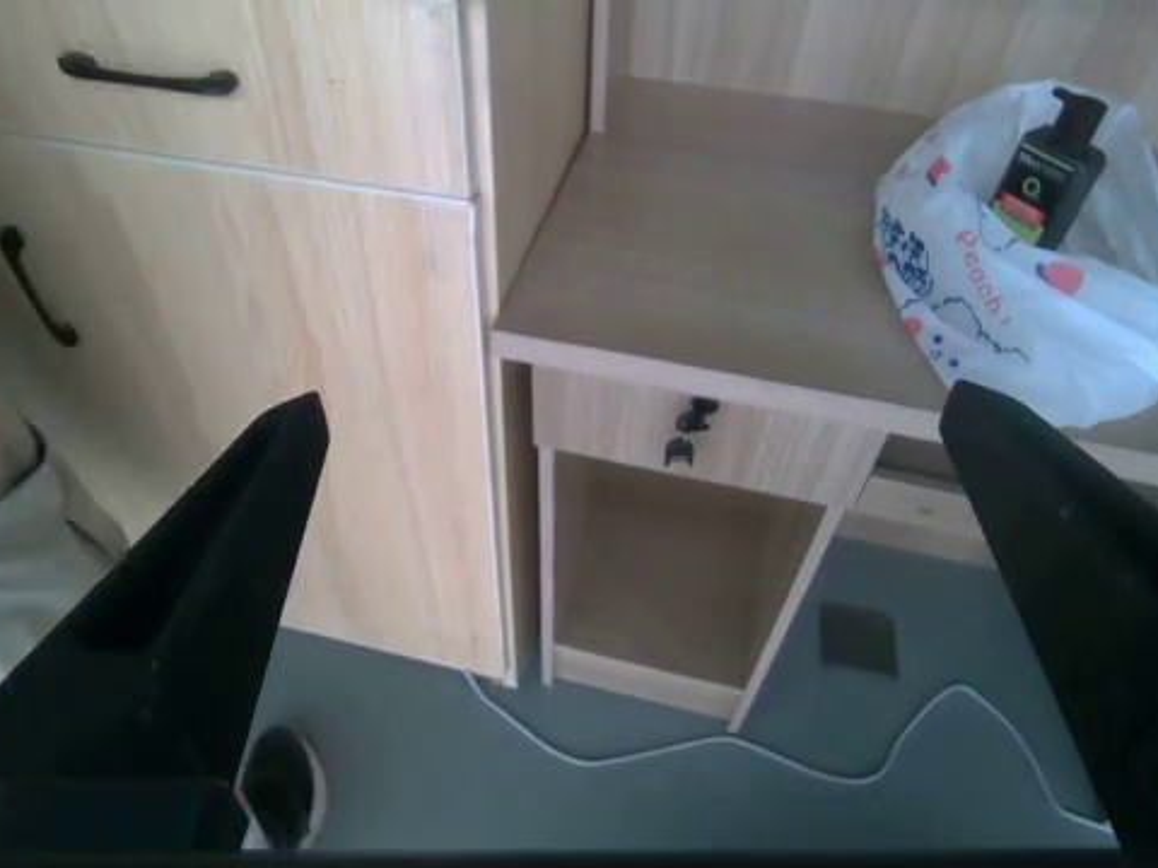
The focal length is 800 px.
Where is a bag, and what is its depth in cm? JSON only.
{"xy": [1084, 324], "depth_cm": 47.9}
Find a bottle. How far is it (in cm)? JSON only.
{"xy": [1057, 160], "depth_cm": 57.5}
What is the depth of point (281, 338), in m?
0.618
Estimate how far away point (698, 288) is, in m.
0.600
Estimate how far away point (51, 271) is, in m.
0.620
